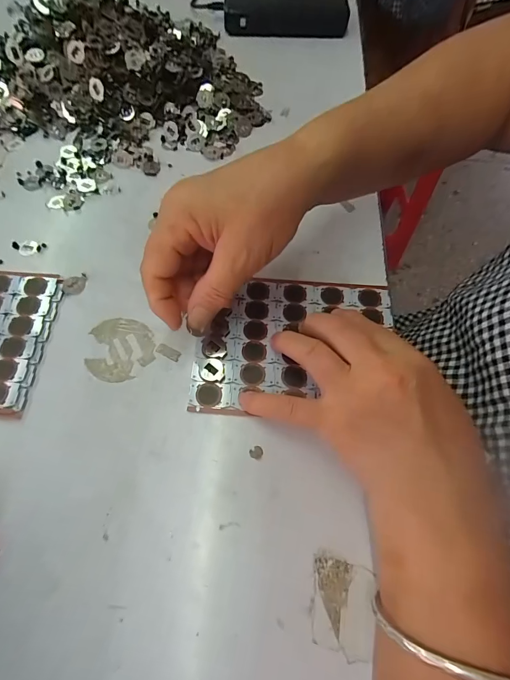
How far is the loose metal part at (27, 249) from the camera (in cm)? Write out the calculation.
Edges: (11, 247), (47, 247)
Actual size ≈ 3.0 cm
Apparent size = 47 - 11 = 36 px
Focal length ≈ 320 px
Distance = focal length * actual size / apparent size = 320 * 3.0 / 36 = 26.7 cm
